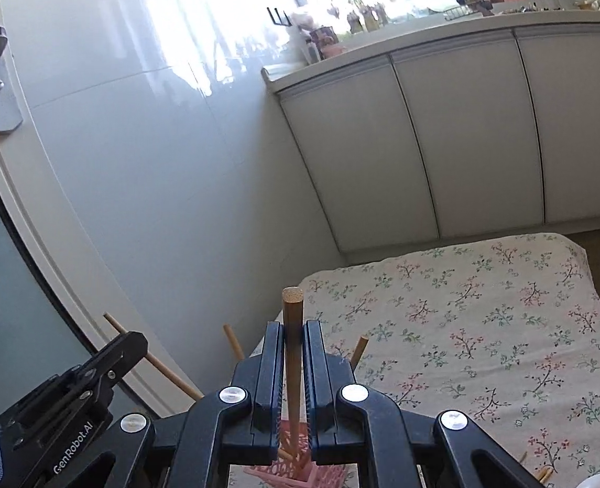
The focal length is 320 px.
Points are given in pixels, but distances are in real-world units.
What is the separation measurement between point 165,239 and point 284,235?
42.7 centimetres

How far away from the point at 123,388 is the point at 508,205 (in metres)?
1.132

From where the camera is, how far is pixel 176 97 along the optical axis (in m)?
0.639

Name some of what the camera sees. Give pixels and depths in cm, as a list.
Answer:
- cloth (487, 315): 44.0 cm

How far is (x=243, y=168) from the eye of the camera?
2.711 ft

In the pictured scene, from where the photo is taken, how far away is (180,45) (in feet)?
2.133

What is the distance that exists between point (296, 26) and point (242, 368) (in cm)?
157.8

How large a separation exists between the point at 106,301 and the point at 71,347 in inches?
3.04

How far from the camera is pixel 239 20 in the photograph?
883mm

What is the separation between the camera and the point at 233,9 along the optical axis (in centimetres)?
86.0

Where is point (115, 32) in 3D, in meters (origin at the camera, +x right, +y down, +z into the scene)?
(-0.385, -0.448, 0.483)

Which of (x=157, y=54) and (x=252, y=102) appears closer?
(x=157, y=54)

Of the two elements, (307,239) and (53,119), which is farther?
(307,239)

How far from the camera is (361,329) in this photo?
535 mm

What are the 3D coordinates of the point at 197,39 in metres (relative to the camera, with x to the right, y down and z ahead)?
(-0.272, -0.552, 0.705)

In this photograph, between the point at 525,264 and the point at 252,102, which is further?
the point at 252,102

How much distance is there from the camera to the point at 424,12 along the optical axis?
1111mm

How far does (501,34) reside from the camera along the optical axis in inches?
25.17
